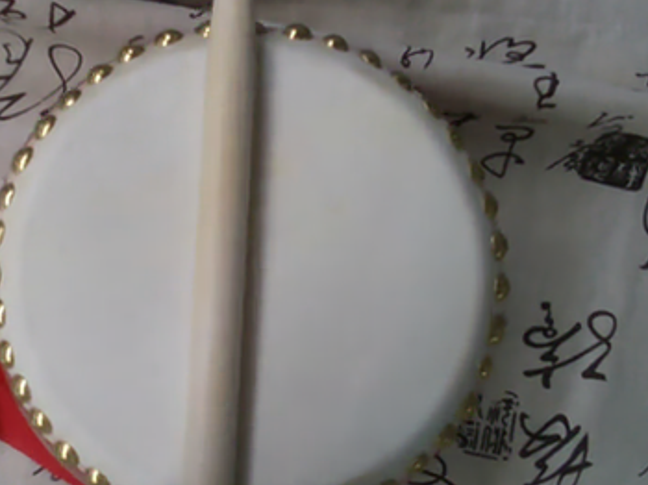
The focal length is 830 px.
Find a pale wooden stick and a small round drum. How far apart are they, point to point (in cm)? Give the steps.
Pale wooden stick: at (219, 269), depth ≈ 24.5 cm
Small round drum: at (376, 287), depth ≈ 25.4 cm
Offset in the image plane ≈ 4.8 cm
Depth offset = 25.4 − 24.5 = 0.9 cm
Straight-line distance = √(offset in the image plane² + depth offset²) = √(4.8² + 0.9²) = 4.9 cm
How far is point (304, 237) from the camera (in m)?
0.253
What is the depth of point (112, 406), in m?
0.249
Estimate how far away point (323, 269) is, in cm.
25.3
